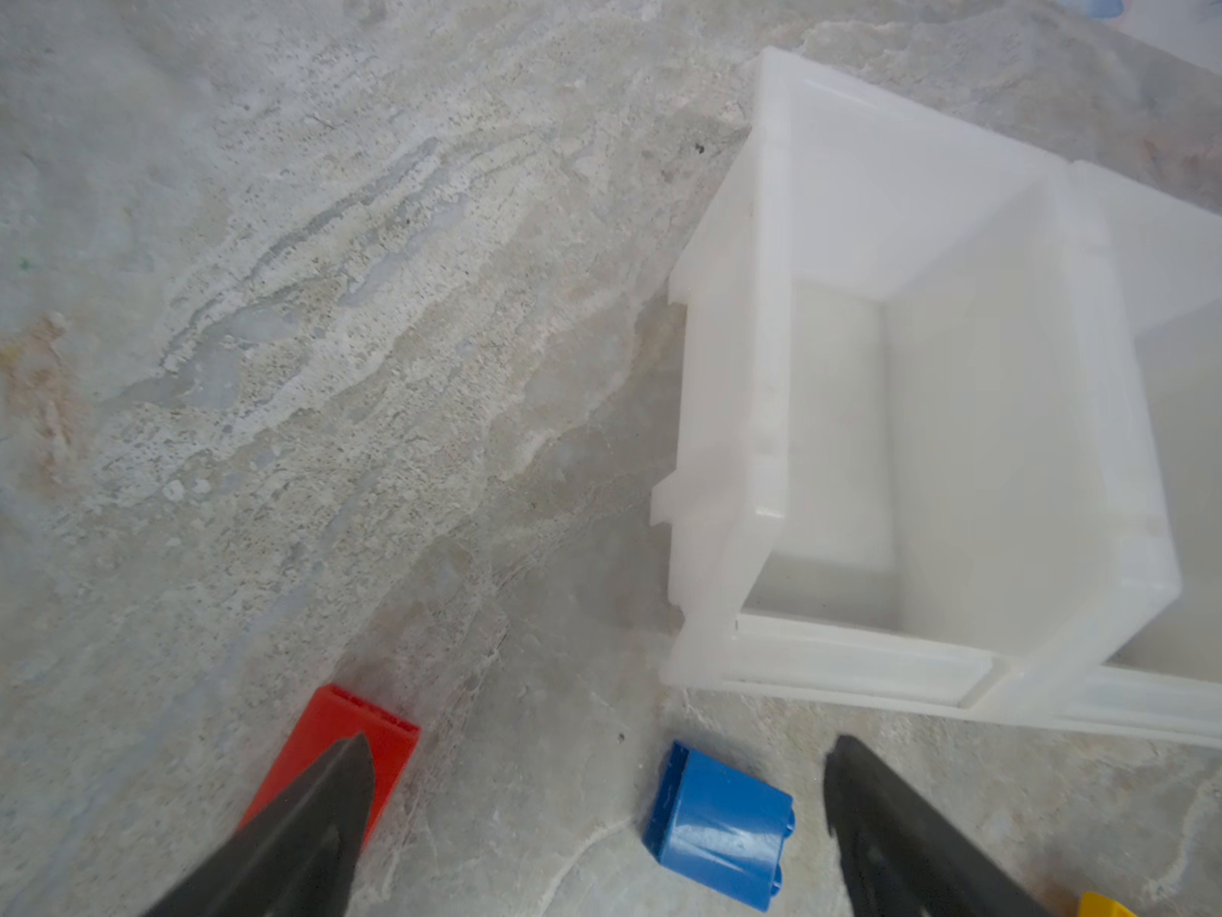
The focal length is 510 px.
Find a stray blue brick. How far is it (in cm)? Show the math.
Position in the image: (723, 823)
Edges: (656, 797), (780, 854)
Size in the image = √((780 − 656)² + (854 − 797)²) = 136 px
Real size ≈ 4.1 cm
Distance from the camera = focal length × real size / size in the image = 510 × 4.1 / 136 = 15.4 cm
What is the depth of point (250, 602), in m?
0.157
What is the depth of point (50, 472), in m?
0.154
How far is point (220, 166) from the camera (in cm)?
19.0
